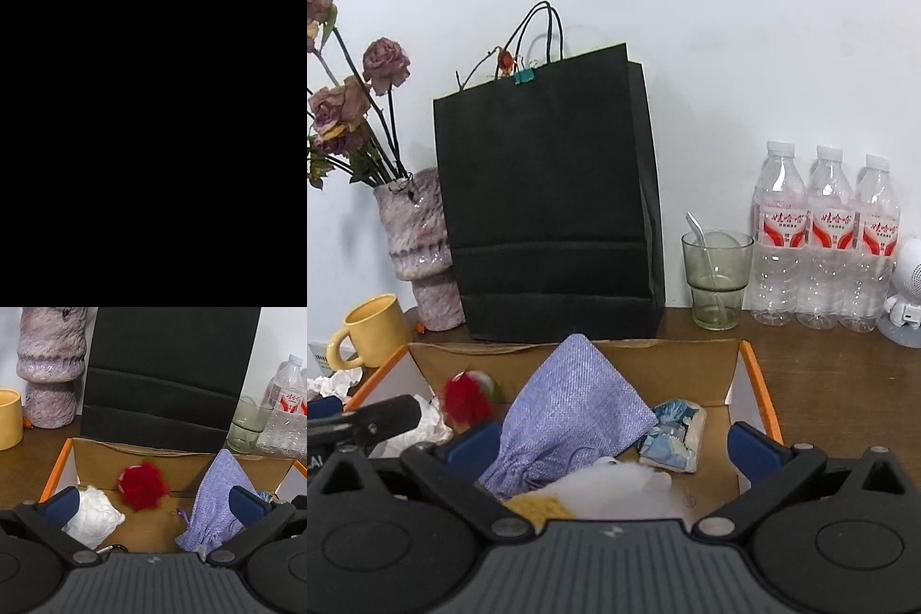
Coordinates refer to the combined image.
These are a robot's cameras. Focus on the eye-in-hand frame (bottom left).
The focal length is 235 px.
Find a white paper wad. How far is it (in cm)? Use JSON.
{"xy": [93, 517], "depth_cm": 21.5}
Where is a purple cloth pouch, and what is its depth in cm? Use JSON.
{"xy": [218, 502], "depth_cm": 23.4}
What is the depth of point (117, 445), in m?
0.274
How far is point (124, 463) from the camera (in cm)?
28.3
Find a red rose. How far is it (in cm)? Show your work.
Pixel: (143, 487)
Edges: (135, 465), (151, 509)
Span in the image = √((151 − 135)² + (509 − 465)²) = 47 px
True span ≈ 5.5 cm
Distance from the camera = focal length × true span / span in the image = 235 × 5.5 / 47 = 27.5 cm
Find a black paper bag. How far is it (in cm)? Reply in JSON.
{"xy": [171, 361], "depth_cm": 35.7}
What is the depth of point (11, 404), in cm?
31.3
